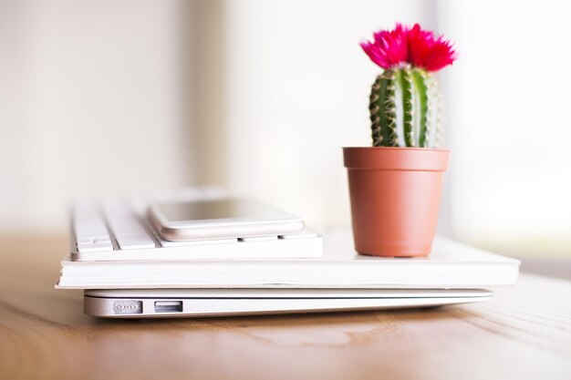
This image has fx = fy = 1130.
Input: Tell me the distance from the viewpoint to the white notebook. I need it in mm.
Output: 539
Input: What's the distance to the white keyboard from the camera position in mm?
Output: 526
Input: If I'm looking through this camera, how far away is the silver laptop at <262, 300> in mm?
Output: 545
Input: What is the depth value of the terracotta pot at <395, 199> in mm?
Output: 587
